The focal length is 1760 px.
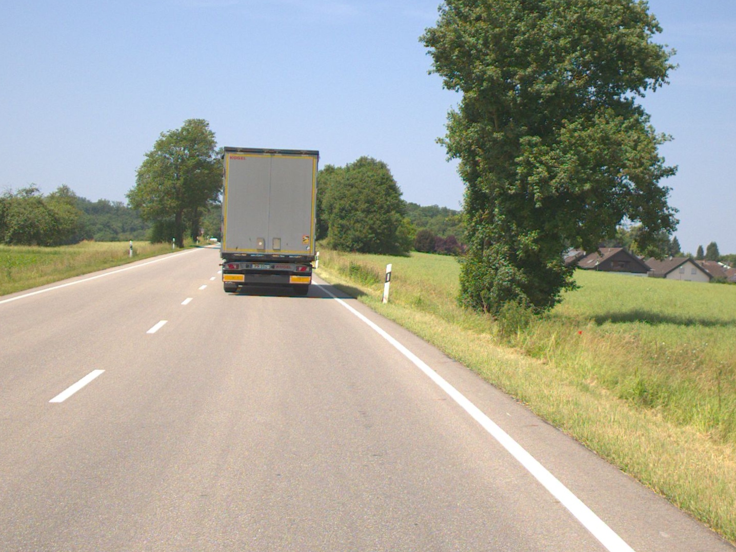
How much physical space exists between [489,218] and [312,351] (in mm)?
21876

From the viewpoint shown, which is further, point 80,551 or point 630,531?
point 630,531

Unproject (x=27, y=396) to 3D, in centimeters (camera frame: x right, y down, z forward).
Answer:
(-328, 116, 1694)

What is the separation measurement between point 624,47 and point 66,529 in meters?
35.6

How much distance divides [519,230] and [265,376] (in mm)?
23913

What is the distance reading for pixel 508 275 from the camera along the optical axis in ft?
142

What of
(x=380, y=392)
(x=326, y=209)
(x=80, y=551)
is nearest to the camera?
(x=80, y=551)

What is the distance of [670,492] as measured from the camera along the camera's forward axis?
1094 centimetres

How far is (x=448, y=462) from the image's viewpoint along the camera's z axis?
40.4 feet

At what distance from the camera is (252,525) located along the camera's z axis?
952 cm

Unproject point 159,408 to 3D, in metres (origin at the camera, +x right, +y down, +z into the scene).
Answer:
(-1.89, 1.19, 15.90)

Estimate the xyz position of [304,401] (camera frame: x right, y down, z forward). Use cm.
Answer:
(-61, 119, 1684)

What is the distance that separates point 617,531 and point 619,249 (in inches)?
1540

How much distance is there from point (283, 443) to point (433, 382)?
6045mm

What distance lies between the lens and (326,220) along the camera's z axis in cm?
4641

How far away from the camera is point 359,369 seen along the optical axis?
20762 millimetres

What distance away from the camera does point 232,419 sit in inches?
590

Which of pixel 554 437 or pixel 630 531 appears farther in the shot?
pixel 554 437

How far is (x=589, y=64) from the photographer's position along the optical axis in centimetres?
4205

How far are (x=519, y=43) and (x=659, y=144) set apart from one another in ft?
13.5

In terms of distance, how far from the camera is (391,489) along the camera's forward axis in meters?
10.9

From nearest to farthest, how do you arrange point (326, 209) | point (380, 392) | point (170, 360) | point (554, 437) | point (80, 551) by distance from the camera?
1. point (80, 551)
2. point (554, 437)
3. point (380, 392)
4. point (170, 360)
5. point (326, 209)
